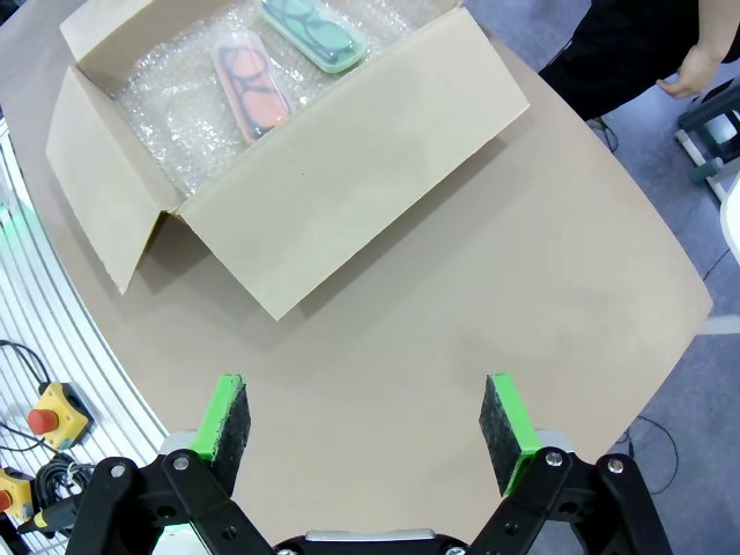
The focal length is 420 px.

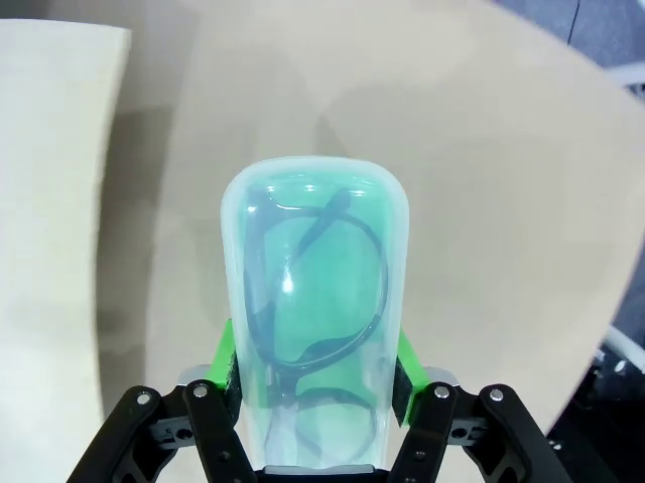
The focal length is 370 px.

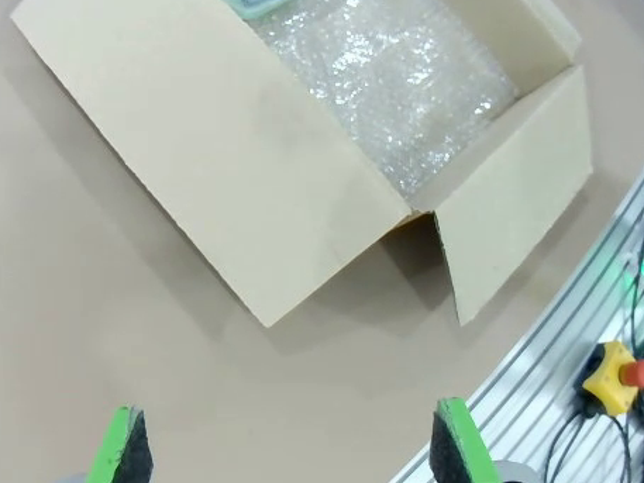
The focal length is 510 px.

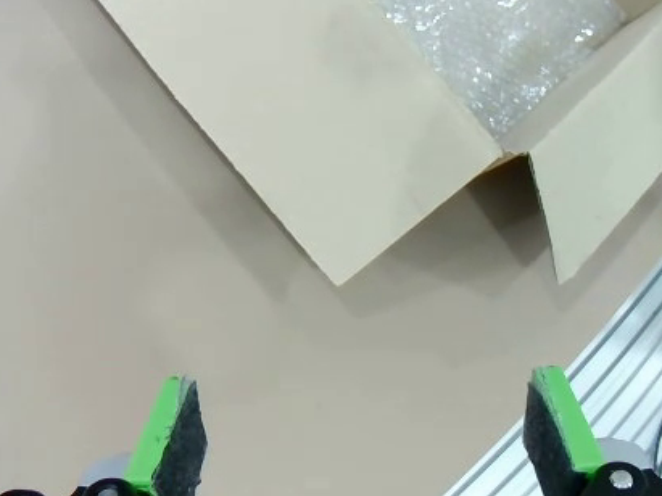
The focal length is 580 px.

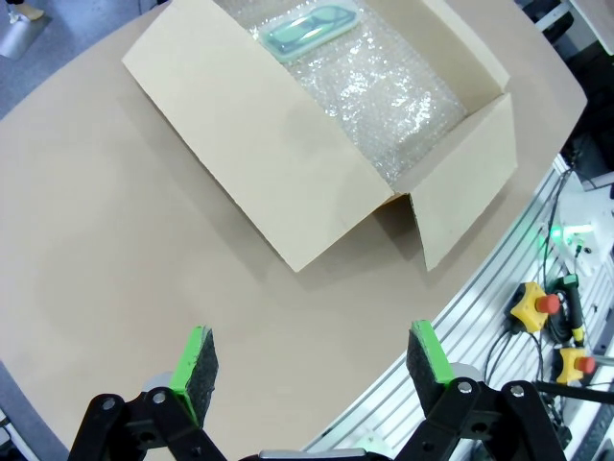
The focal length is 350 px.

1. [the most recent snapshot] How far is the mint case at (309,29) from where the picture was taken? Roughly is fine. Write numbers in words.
forty-two centimetres
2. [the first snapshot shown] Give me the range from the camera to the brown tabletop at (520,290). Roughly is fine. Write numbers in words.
forty-two centimetres
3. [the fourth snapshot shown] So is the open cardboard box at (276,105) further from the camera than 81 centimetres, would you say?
no
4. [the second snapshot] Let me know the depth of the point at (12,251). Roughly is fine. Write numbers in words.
thirteen centimetres
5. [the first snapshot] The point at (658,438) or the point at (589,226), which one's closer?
the point at (589,226)
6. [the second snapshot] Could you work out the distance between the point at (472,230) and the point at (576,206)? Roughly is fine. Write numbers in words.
eight centimetres
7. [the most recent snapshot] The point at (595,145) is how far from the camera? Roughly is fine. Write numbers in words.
one hundred eighty-one centimetres
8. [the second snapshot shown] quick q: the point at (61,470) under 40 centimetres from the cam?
yes
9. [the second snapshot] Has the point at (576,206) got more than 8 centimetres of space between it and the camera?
yes
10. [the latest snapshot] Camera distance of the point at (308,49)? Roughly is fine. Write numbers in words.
forty-two centimetres
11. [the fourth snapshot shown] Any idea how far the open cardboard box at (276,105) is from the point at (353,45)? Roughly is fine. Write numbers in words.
six centimetres
